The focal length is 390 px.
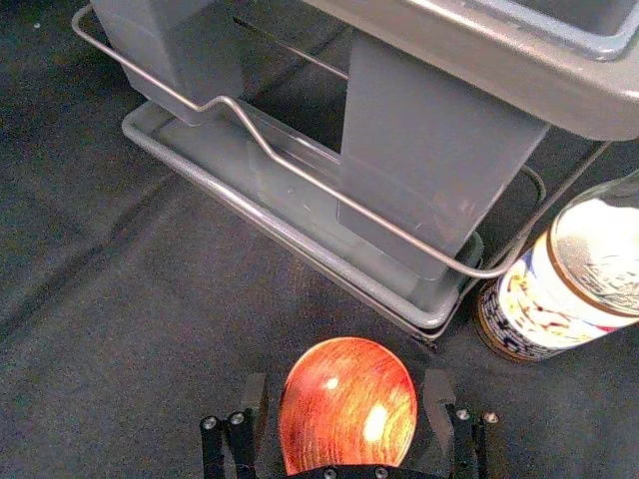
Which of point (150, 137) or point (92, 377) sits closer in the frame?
point (92, 377)

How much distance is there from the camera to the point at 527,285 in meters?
0.161

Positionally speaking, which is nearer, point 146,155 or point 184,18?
point 184,18

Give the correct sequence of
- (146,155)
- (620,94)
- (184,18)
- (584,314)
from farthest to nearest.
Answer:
(146,155)
(184,18)
(584,314)
(620,94)

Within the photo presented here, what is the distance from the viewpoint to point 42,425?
194mm

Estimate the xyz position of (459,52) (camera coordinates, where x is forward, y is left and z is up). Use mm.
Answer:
(83, -30, 40)

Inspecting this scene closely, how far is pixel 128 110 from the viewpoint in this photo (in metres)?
0.283

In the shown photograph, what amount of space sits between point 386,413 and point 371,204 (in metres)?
0.092

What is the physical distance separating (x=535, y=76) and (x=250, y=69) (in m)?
0.274

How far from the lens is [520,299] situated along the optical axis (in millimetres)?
167

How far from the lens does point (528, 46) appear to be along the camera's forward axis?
0.076 m

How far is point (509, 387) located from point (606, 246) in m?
0.111

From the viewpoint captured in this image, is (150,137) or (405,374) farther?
(150,137)

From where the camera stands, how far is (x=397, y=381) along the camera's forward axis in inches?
6.99

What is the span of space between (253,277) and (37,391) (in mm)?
123

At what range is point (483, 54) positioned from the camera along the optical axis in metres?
0.080

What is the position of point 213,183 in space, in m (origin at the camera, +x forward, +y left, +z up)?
(0.237, 0.064, 0.035)

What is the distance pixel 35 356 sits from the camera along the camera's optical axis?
20.5cm

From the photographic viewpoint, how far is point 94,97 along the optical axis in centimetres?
28.7

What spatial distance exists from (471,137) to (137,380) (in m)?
0.194

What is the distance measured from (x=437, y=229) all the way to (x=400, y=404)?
8.2 cm

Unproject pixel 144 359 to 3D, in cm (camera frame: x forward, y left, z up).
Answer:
(20.7, 9.2, -6.3)

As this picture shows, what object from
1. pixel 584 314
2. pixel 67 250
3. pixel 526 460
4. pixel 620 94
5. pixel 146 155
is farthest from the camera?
pixel 146 155
